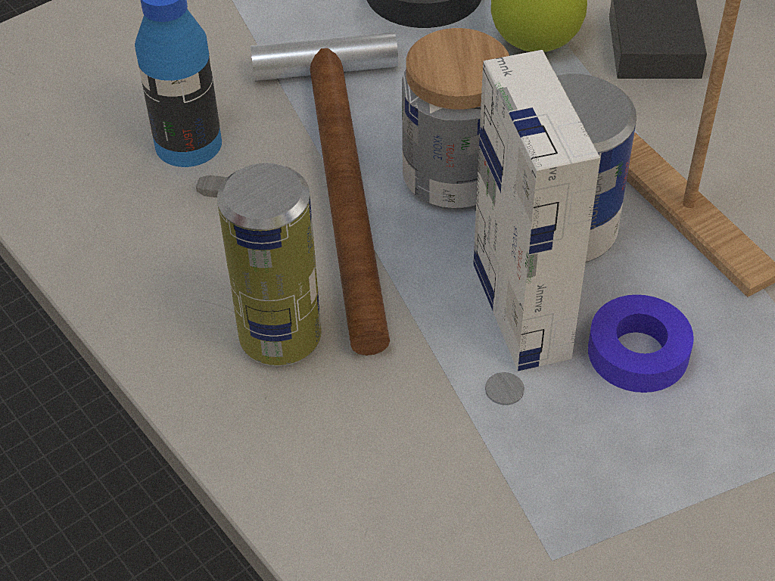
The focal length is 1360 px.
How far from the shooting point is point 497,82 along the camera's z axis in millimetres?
764

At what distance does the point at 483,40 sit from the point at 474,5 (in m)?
0.20

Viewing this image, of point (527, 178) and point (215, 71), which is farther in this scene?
point (215, 71)

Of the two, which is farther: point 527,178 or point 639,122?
point 639,122

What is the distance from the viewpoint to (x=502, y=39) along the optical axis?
3.497ft

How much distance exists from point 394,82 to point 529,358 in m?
0.29

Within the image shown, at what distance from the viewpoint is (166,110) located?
3.077ft

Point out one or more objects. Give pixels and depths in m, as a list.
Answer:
- can [271, 262]: 0.780 m

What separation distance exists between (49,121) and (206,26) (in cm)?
15.4

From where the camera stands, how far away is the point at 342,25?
108.1 centimetres

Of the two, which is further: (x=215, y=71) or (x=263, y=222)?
(x=215, y=71)

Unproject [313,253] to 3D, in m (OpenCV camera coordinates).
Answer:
(-0.044, -0.022, 0.808)

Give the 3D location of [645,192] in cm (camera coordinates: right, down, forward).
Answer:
(18.0, -6.8, 94.3)

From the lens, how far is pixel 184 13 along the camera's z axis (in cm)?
89.6

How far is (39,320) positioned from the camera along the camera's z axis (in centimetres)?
211.2

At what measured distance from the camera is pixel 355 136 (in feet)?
3.27

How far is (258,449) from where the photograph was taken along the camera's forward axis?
2.684 feet

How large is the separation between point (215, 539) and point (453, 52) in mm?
1120
